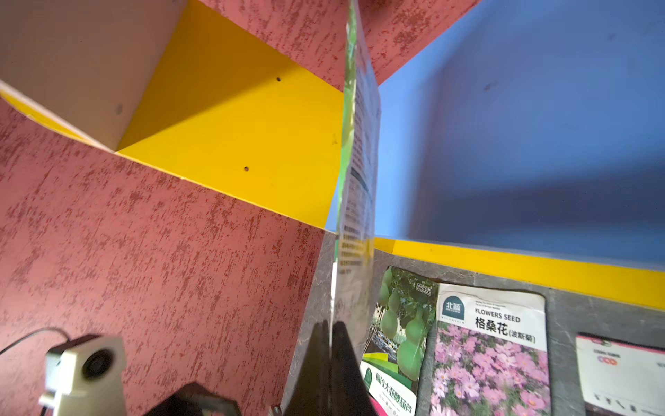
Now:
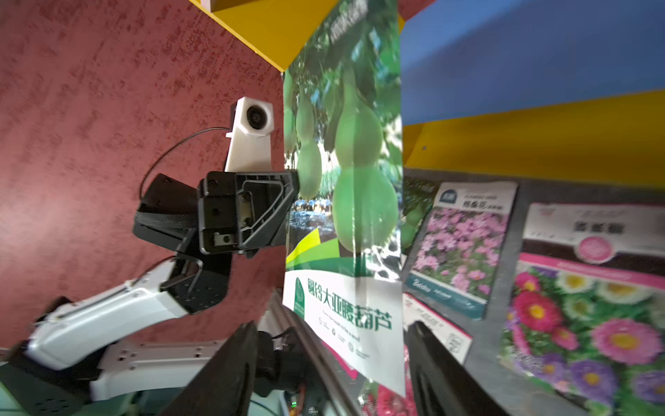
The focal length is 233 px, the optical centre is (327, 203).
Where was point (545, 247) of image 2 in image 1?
out of view
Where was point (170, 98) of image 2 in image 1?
[126, 214]
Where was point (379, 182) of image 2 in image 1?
moved
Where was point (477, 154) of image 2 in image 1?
hidden
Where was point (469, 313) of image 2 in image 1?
out of view
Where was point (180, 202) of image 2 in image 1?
moved
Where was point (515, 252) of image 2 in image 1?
out of view
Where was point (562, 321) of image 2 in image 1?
out of view
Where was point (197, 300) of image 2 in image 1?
moved
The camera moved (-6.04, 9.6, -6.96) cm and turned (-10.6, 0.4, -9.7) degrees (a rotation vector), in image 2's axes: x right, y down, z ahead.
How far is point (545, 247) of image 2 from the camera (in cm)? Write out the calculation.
Match in image 1: out of view, so can't triangulate
Depth ≈ 25.0 cm
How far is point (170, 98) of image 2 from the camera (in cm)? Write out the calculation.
Match in image 1: (126, 214)
Lens distortion: small, but non-square pixels can throw off triangulation
Depth ≈ 60.0 cm
